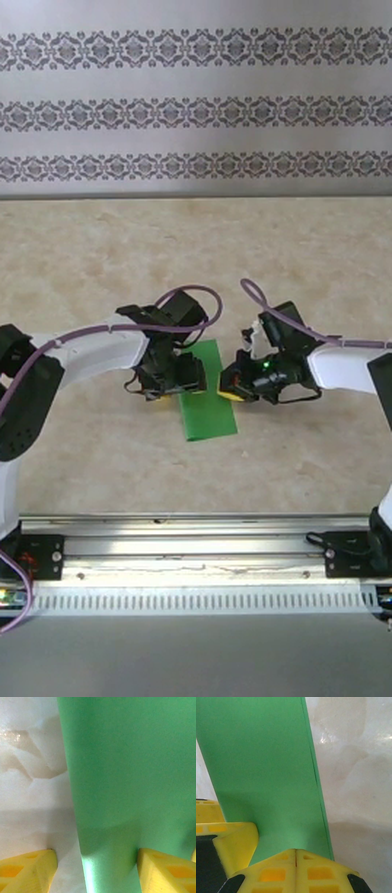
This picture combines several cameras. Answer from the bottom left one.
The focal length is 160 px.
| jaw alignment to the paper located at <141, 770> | right: 0.9 inches, then up: 1.9 inches |
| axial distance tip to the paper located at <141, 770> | 0.3 inches |
